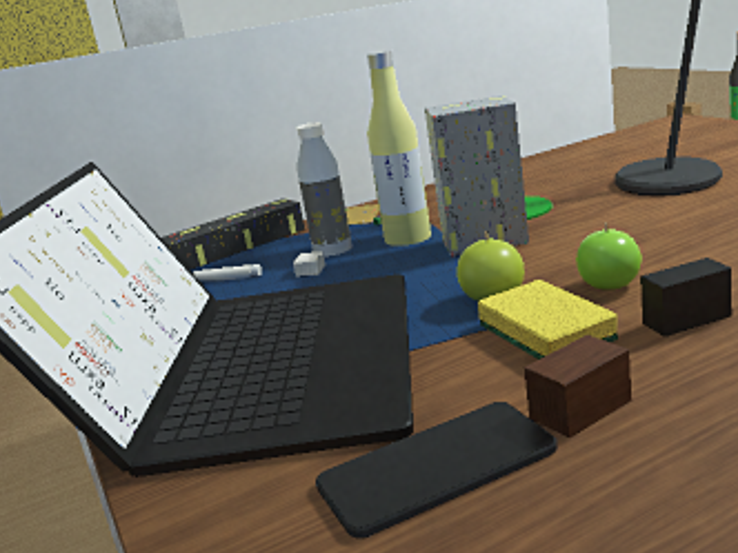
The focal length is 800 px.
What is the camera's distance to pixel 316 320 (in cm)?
78.2

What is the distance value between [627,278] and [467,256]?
15.3cm

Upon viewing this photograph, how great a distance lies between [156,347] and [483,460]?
0.330 meters

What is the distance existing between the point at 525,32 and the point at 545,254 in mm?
740

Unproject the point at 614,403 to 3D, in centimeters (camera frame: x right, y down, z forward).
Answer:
(17.7, 9.1, 56.6)

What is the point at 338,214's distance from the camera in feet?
3.234

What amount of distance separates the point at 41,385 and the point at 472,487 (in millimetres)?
304

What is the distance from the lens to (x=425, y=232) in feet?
3.258

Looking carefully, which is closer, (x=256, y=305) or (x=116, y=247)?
(x=116, y=247)

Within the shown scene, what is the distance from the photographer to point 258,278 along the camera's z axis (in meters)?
0.961

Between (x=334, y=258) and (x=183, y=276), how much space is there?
0.205 metres

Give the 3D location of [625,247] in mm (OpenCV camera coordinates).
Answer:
(242, -27, 737)

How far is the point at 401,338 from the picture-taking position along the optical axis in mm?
712

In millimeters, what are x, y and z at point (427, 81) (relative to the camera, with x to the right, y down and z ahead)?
(107, -348, 1414)

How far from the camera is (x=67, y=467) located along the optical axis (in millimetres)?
2011

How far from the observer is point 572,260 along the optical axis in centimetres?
85.3

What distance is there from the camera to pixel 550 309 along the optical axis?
68.5cm

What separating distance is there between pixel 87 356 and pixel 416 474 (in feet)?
0.900

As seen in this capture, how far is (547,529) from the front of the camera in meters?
0.466
